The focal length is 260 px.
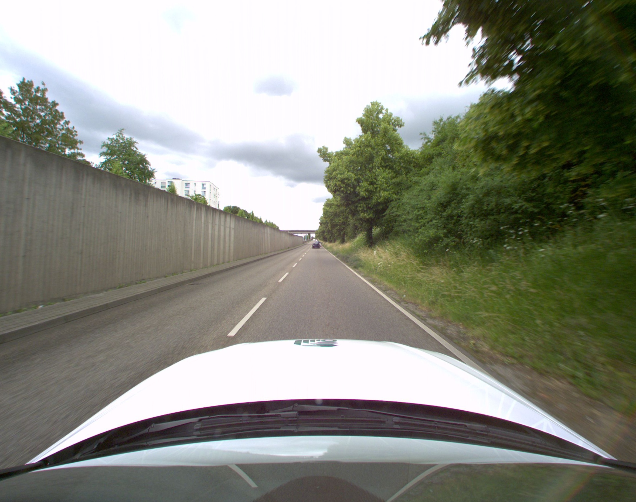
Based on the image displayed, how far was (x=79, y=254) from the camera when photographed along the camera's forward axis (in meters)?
6.35

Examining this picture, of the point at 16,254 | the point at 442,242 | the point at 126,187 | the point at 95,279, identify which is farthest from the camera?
the point at 442,242

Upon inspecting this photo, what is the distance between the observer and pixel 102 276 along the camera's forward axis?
711 cm

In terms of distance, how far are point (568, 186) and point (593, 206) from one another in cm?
72

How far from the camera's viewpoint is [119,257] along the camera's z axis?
7732 millimetres

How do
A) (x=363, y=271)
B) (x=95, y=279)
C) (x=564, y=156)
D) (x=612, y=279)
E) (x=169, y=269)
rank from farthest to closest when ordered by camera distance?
(x=363, y=271)
(x=169, y=269)
(x=95, y=279)
(x=612, y=279)
(x=564, y=156)

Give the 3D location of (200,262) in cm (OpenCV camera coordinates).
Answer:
(-603, 58, 1330)

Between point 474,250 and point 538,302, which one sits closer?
point 538,302

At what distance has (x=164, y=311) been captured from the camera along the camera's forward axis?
5.90 m

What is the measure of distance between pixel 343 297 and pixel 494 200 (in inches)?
195

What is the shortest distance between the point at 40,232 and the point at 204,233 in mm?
8297

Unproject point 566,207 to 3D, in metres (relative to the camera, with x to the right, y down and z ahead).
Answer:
(5.82, -1.01, 6.25)

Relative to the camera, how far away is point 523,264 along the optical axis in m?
5.88

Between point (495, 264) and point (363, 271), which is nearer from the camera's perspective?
point (495, 264)

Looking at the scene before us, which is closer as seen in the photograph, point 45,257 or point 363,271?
point 45,257

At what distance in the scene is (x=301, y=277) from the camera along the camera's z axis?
11.5m

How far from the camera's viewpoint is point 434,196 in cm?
1045

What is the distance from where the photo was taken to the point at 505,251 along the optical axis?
7.02m

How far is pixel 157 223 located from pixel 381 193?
13.1 m

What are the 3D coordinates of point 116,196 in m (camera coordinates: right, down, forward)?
(-5.91, -1.58, 7.45)

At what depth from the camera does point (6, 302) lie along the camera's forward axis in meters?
4.86

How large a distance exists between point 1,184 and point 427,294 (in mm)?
9336

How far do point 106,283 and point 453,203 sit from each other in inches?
436
